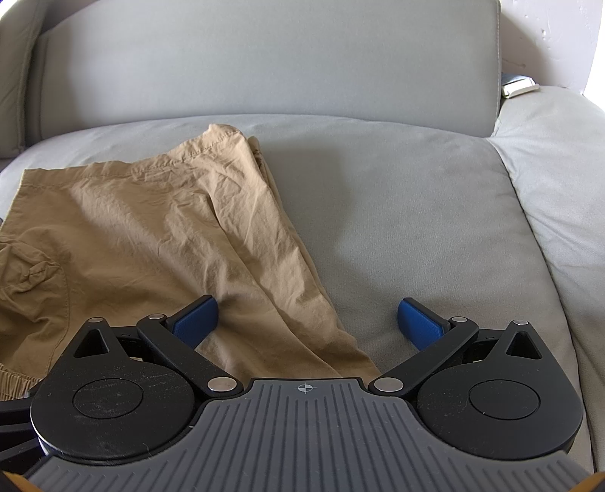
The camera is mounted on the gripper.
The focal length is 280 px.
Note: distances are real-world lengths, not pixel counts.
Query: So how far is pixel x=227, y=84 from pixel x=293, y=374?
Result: About 0.336 meters.
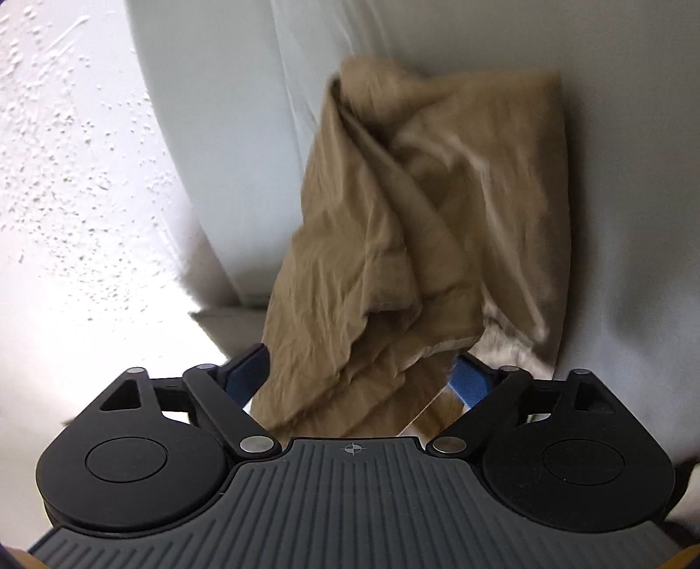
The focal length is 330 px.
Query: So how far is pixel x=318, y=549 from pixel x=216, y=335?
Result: About 0.933 meters.
